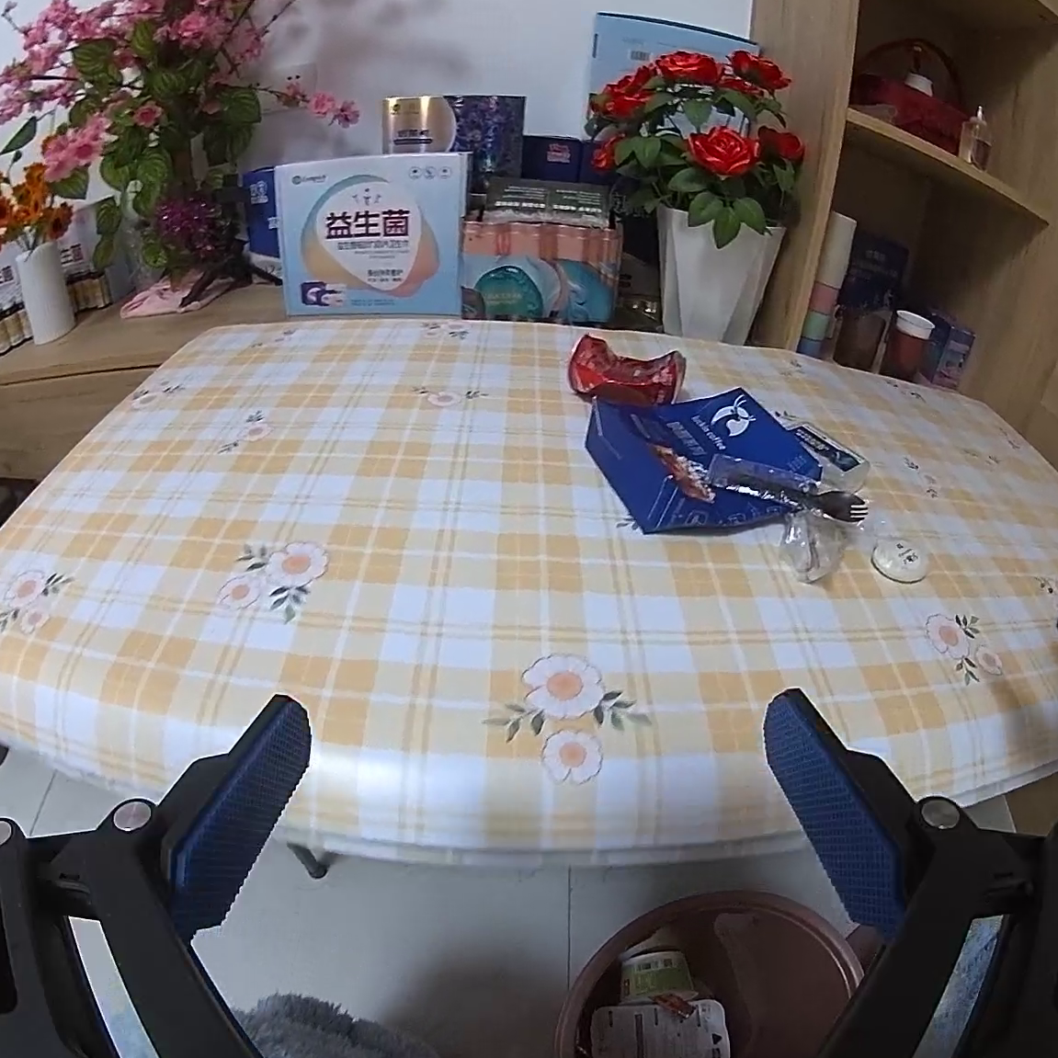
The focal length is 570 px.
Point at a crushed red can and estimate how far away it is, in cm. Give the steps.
Position in the image: (600, 372)
Opposite edges: (569, 362), (681, 384)
Apparent span = sqrt((681 - 569)^2 + (384 - 362)^2) = 114 px
Actual span: about 9.7 cm
Distance = focal length * actual span / apparent span = 570 * 9.7 / 114 = 48.5 cm
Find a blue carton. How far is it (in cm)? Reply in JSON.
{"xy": [652, 456], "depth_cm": 35.4}
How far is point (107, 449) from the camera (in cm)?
40.3
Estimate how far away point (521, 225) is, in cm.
60.9
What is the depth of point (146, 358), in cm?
67.3
